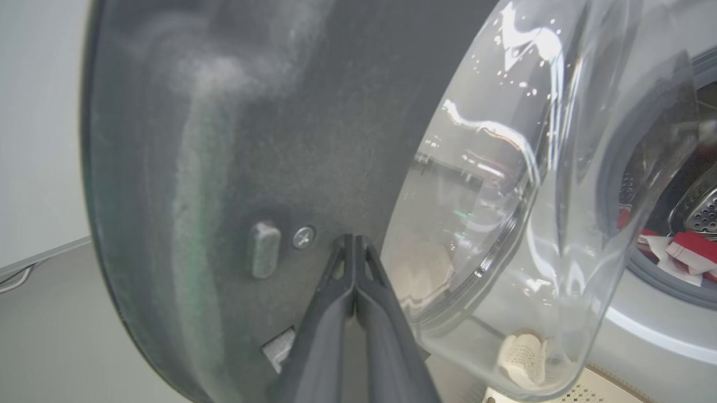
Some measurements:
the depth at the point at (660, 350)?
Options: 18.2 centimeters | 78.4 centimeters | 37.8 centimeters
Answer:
37.8 centimeters
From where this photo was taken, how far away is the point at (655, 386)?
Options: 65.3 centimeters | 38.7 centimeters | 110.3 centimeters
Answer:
38.7 centimeters
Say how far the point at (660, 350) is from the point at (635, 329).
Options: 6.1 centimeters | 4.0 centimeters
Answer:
4.0 centimeters
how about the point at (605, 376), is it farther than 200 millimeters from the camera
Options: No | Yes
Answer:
Yes
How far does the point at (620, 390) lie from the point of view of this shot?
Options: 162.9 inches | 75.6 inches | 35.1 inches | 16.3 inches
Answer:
16.3 inches
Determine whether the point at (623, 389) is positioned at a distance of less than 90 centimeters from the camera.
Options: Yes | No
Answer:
Yes
